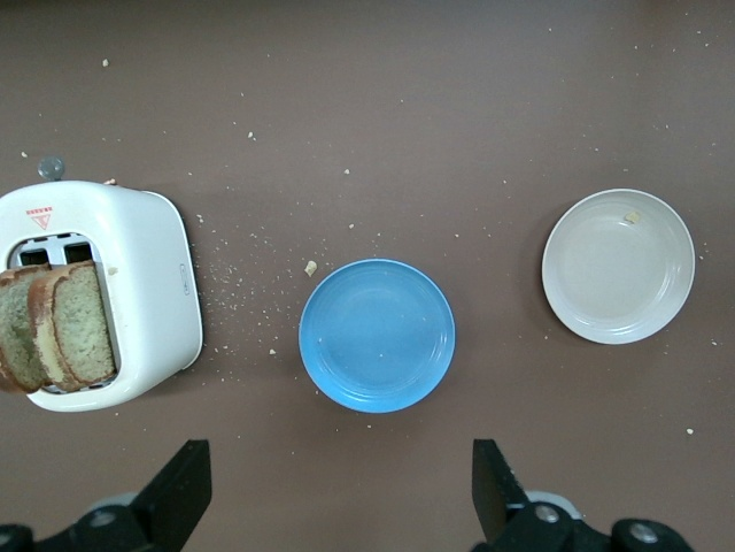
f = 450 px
Taking the point where the gripper's fingers meet when closed as the origin, give the x, y, z location of the white toaster in inches along the camera axes, x forward, y left, z up.
(10.6, 8.6, 2.6)
